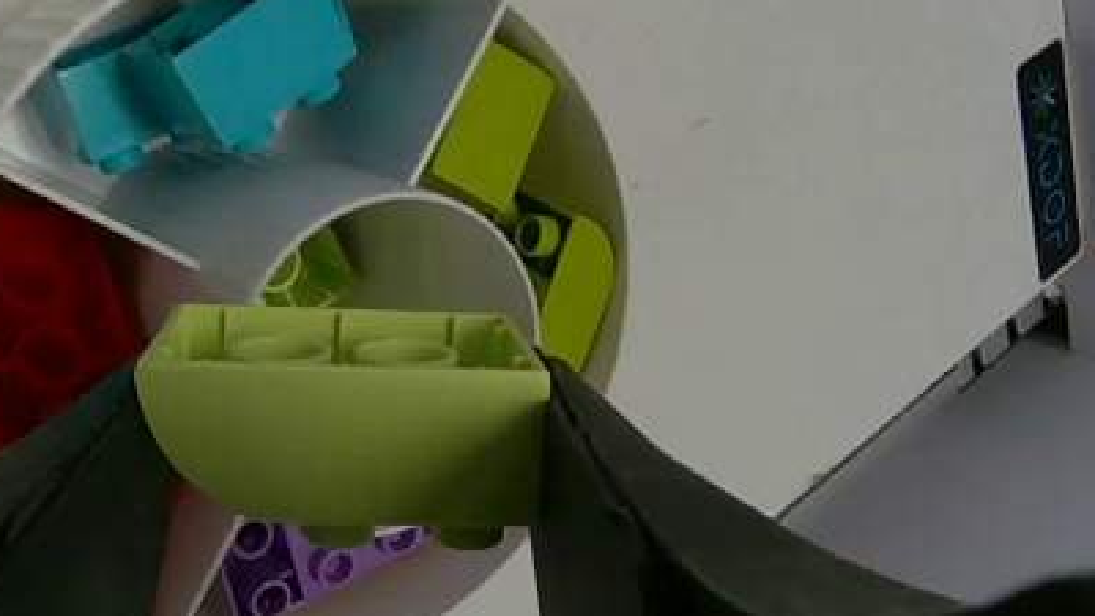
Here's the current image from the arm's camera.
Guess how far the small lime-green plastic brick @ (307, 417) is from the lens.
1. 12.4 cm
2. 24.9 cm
1. 12.4 cm
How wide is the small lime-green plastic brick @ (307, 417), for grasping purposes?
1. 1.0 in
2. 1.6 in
1. 1.0 in
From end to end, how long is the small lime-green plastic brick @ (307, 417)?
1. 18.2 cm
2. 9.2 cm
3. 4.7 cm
3. 4.7 cm
